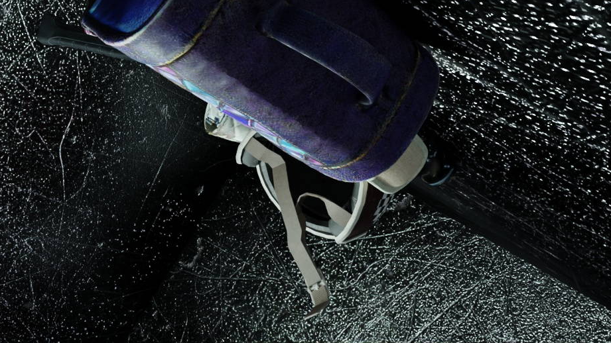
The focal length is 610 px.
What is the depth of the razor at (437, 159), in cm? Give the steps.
Opposite edges: (434, 139), (434, 186)
Physical size across the line of sight ≈ 6.8 cm
Size in pixels = 186 - 139 = 47 px
Distance = focal length * physical size / size in pixels = 610 * 6.8 / 47 = 88.3 cm
